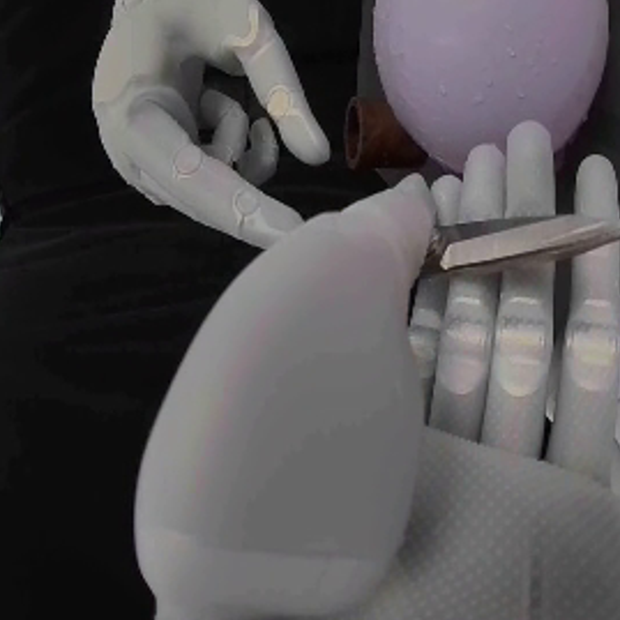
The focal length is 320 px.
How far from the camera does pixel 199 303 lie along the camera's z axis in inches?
31.36

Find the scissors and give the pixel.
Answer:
(524, 243)

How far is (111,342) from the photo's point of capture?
732 millimetres

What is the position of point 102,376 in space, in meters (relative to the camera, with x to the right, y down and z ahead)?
(-0.494, 0.132, 0.663)

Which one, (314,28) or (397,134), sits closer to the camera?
(397,134)

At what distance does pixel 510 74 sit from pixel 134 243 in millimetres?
1158

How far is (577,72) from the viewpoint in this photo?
9.7cm

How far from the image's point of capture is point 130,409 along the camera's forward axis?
60.6 centimetres

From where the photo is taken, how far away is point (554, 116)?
11.4 cm

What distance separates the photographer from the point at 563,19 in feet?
0.282

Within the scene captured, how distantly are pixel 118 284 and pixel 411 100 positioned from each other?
972 millimetres

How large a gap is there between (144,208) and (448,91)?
128.0cm

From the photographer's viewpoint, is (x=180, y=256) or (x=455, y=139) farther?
(x=180, y=256)

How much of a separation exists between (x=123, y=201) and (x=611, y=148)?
55.98 inches

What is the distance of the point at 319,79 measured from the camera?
44.41 inches

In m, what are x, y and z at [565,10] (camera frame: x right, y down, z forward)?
(0.115, -0.112, 0.084)

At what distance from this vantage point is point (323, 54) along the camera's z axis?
1.079 meters

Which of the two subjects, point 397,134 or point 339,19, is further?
point 339,19
